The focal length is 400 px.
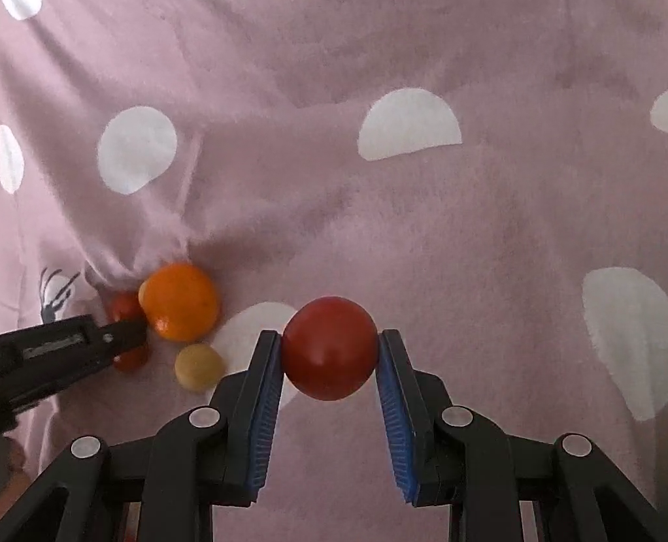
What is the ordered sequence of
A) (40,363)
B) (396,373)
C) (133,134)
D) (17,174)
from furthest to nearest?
(17,174)
(133,134)
(40,363)
(396,373)

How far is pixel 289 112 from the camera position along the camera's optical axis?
0.855 ft

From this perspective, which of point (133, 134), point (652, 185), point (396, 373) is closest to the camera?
point (396, 373)

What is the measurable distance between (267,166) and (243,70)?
6.8 cm

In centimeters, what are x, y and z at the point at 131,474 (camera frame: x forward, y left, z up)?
(6.7, 4.0, -4.2)

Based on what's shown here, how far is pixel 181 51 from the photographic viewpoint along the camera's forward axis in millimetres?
230

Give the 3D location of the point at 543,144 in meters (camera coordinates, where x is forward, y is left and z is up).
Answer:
(0.211, -0.127, 0.074)

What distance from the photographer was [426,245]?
0.197 m

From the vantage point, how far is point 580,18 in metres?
0.179

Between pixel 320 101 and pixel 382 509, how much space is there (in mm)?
240

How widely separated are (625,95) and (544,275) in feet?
0.558

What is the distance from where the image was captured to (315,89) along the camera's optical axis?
0.246 meters

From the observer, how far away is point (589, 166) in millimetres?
190

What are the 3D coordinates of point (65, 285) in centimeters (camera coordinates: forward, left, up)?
(26.2, 20.7, -1.6)

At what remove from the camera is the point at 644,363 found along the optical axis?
0.414 feet

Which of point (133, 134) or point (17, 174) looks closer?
point (133, 134)

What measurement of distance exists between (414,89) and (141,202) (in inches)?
7.86

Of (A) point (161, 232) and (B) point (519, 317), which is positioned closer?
(B) point (519, 317)

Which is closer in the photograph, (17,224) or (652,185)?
(652,185)

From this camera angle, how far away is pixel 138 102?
26.1 centimetres

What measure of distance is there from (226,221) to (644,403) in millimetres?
231

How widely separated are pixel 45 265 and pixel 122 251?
11.2 centimetres

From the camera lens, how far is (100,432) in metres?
0.210
